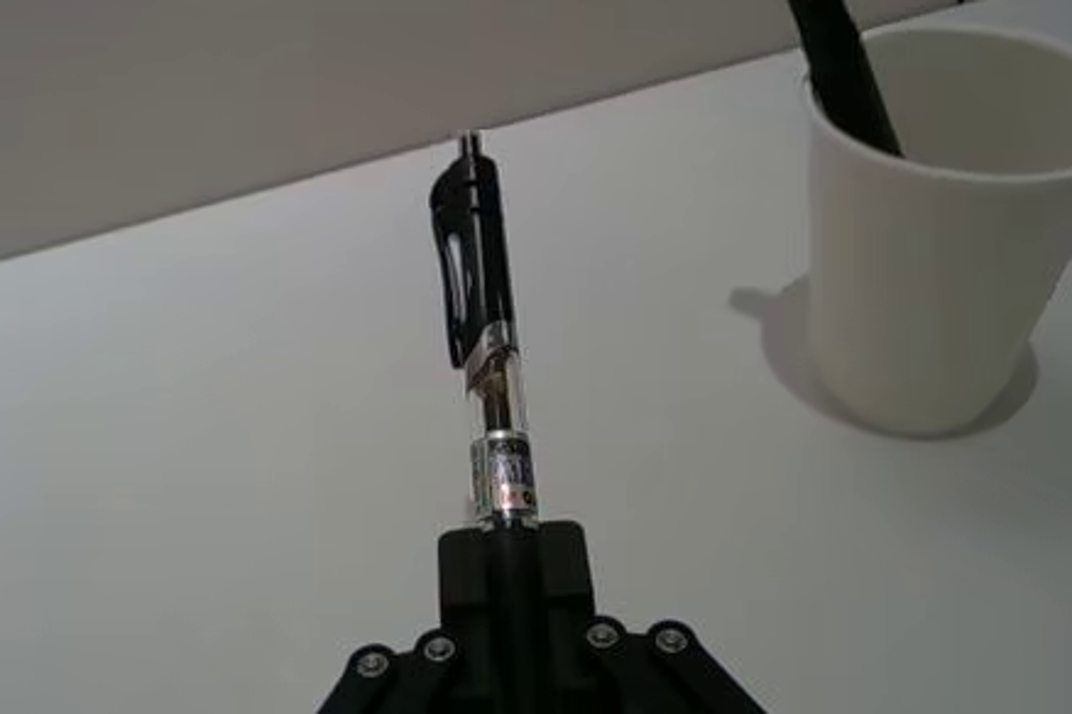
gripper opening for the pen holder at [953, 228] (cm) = 7.5
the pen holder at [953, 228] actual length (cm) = 12.3
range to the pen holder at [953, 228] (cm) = 24.6
